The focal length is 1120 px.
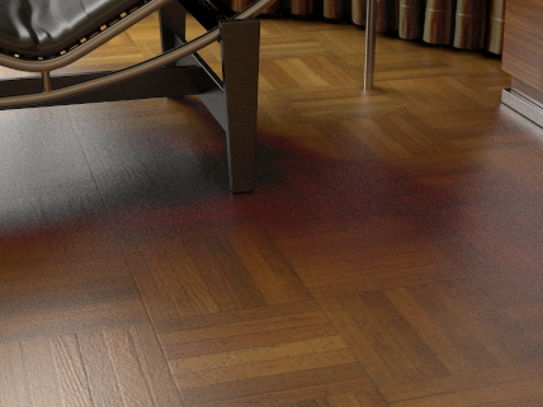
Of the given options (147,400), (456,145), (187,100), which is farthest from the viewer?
(187,100)

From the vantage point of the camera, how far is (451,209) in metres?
2.12

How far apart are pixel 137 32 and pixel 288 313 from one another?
5.62ft

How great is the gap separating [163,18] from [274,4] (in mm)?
862

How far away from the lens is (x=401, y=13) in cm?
316

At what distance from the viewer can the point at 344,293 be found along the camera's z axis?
1820 mm

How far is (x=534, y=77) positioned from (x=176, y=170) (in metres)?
0.85

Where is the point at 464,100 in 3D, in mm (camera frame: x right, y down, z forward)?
(472, -248, 2725)

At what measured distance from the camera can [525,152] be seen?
7.89ft

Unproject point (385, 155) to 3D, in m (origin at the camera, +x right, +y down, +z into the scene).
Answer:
(0.24, -0.10, 2.38)

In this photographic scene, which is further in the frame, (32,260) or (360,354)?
(32,260)

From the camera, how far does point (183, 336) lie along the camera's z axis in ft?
5.56

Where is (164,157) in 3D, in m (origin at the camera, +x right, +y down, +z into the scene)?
(-0.22, -0.10, 2.35)

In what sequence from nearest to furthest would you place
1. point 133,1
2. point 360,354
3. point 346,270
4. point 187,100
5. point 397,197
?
1. point 360,354
2. point 346,270
3. point 133,1
4. point 397,197
5. point 187,100

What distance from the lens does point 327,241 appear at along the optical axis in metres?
1.99

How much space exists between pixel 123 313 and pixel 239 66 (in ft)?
1.82

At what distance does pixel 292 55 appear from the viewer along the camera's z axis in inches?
121

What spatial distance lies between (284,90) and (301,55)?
1.08 feet

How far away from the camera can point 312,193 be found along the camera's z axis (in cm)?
219

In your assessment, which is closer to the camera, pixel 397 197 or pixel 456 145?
pixel 397 197

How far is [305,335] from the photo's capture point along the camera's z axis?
5.58 ft

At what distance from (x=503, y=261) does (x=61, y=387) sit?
77 centimetres

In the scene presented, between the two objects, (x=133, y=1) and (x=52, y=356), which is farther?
(x=133, y=1)
